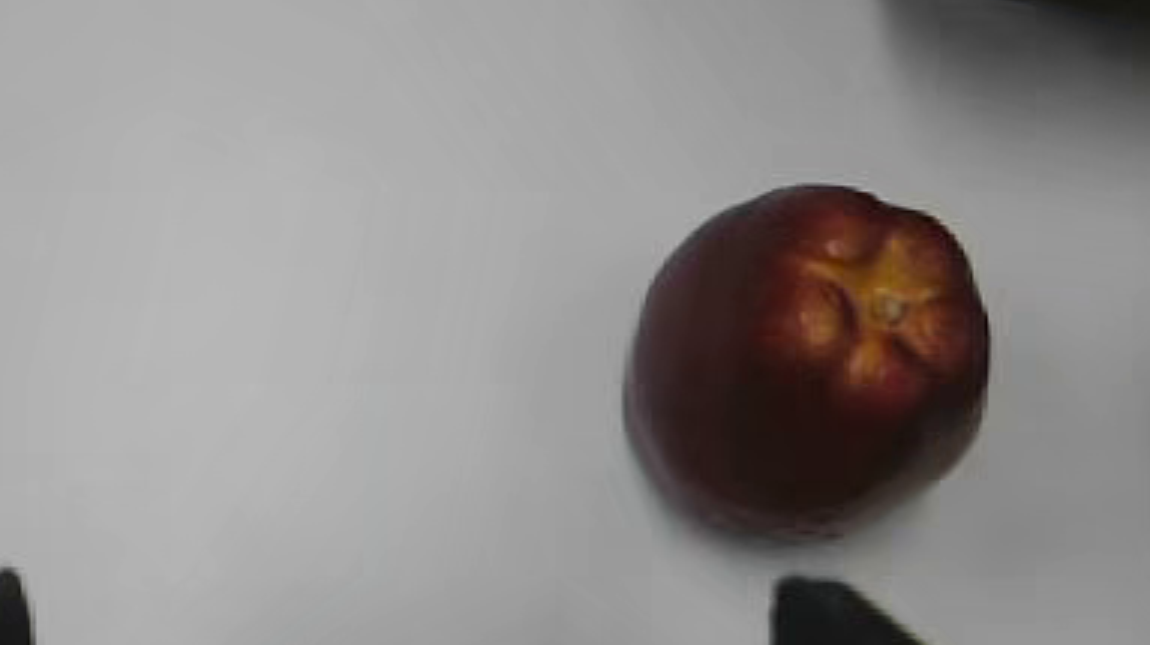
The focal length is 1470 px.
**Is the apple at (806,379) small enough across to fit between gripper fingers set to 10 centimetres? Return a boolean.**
true

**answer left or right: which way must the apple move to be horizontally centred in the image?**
left

